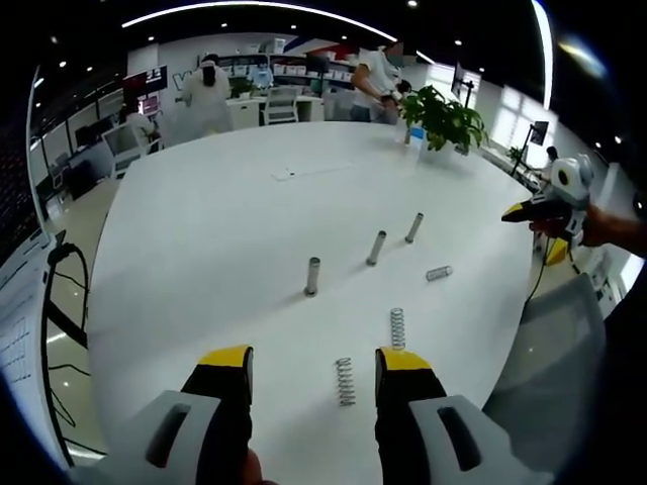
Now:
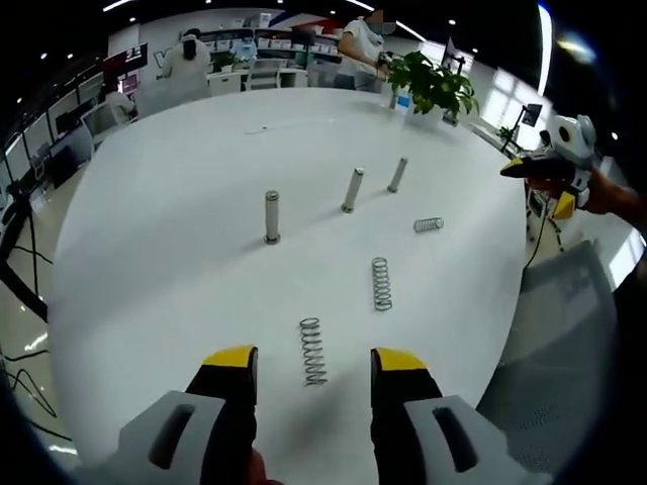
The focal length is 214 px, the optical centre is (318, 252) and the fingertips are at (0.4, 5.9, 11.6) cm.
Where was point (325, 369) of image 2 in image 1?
[354, 394]
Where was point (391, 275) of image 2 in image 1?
[406, 321]
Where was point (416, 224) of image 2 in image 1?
[428, 274]
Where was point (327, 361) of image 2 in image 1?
[355, 388]
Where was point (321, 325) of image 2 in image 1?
[352, 363]
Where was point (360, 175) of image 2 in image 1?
[383, 234]
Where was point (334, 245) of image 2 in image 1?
[360, 296]
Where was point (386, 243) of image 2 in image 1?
[403, 292]
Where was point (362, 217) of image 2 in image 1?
[383, 269]
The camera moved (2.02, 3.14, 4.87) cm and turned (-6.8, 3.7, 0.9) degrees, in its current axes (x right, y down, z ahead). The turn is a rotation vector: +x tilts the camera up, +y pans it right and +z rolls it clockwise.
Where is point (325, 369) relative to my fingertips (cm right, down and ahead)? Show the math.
Match in image 1: (354, 394)
Lens distortion: too large to triangulate
Estimated depth ≈ 14.5 cm
Right of the camera ≈ 0.5 cm
Down from the camera ≈ 8.8 cm
Offset = (right, down, depth) - fingertips = (0.5, 8.8, 14.5) - (0.4, 5.9, 11.6) = (0.1, 2.9, 2.9) cm
If I closed now, would that point be between the fingertips? no
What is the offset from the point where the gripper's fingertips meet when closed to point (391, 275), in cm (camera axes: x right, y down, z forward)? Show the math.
Match in image 1: (406, 321)
Lens distortion: too large to triangulate
Estimated depth ≈ 20.9 cm
Right of the camera ≈ 7.5 cm
Down from the camera ≈ 2.3 cm
Offset = (right, down, depth) - fingertips = (7.5, 2.3, 20.9) - (0.4, 5.9, 11.6) = (7.1, -3.6, 9.3) cm
If I closed now, would that point be between the fingertips? no
